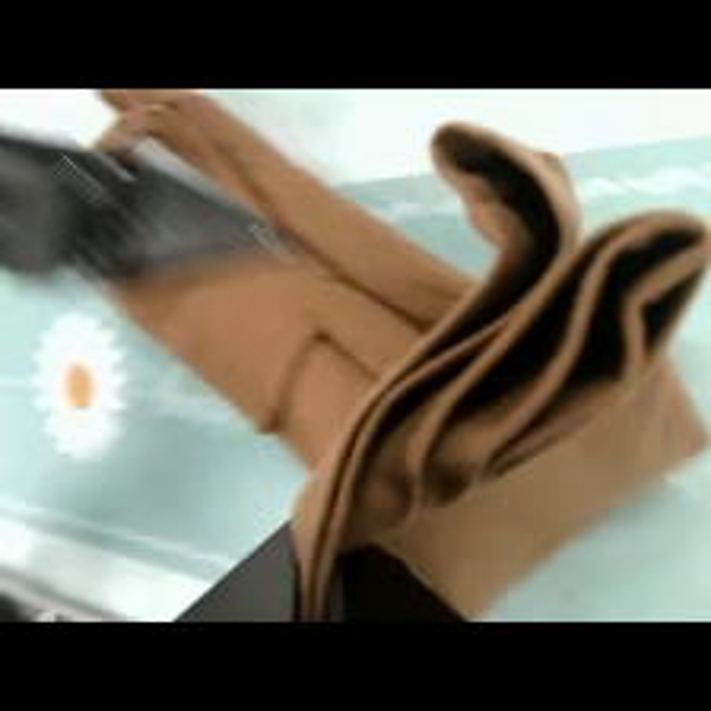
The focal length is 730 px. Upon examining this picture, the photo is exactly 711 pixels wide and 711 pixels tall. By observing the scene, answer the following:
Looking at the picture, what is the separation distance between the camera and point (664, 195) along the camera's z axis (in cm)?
33.3

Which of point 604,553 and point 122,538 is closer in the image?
point 604,553

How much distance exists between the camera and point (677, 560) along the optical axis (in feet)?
1.111

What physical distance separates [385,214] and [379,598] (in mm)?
316

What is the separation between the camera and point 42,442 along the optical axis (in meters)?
0.641

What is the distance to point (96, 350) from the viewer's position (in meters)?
0.587

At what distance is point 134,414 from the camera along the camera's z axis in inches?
22.17

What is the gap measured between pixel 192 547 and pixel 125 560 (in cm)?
8.0

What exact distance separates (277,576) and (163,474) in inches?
16.15

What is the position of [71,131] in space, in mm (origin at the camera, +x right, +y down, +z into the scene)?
(-191, -212, 586)

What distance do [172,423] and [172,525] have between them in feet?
0.253

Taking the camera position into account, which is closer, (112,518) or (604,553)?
(604,553)

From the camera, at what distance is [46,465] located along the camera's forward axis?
64.0 cm

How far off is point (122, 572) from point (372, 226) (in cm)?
35.3

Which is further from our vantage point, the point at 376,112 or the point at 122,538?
the point at 122,538

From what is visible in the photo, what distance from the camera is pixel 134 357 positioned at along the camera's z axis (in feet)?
1.828

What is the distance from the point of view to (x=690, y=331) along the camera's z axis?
13.04 inches

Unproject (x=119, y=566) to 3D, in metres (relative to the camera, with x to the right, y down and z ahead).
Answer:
(-0.153, 0.139, 0.589)

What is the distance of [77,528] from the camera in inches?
24.27

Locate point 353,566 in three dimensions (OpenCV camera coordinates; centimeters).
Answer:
(1.0, 3.7, 15.9)

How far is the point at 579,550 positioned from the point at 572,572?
1.2 centimetres
